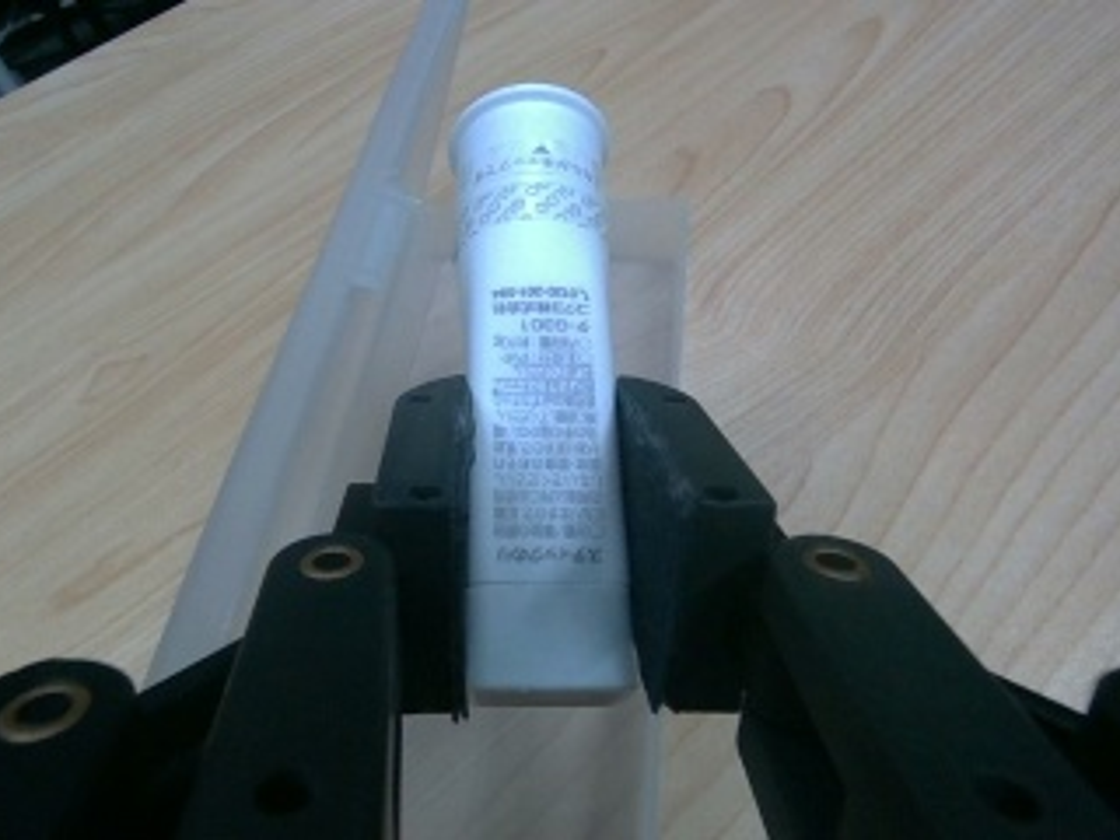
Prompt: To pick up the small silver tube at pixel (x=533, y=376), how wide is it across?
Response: 1.8 centimetres.

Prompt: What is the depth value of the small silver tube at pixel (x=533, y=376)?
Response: 10.0 centimetres.

